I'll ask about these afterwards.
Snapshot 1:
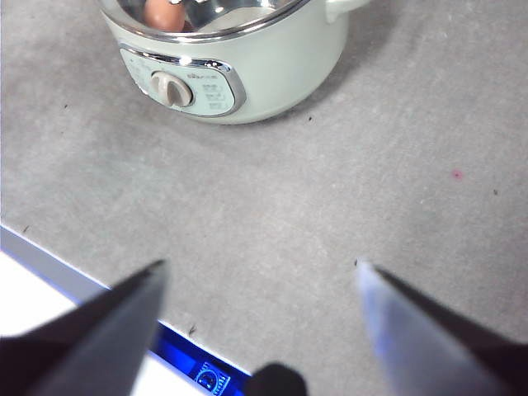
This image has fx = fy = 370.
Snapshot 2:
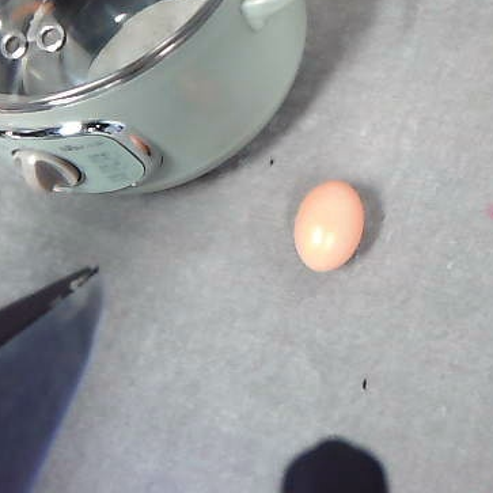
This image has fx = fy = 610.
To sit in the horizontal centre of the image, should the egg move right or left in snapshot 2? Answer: Left.
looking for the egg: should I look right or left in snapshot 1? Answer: Left.
